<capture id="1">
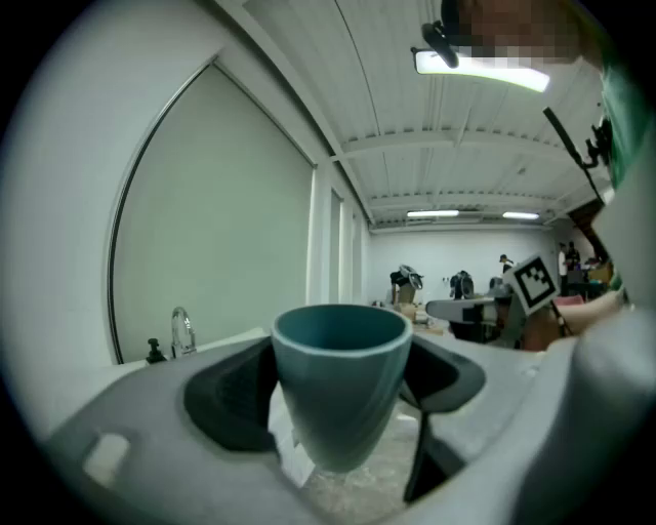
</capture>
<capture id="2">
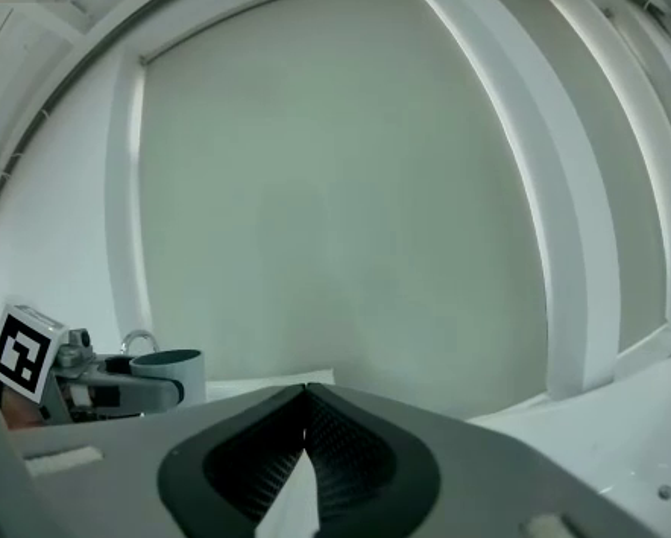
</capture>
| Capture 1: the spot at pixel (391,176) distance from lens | 2.79 m |
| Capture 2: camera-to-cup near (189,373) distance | 0.19 m |
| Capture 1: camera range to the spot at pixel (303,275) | 1.69 m |
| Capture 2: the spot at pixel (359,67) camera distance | 0.68 m |
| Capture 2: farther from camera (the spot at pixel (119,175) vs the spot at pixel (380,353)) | the spot at pixel (119,175) |
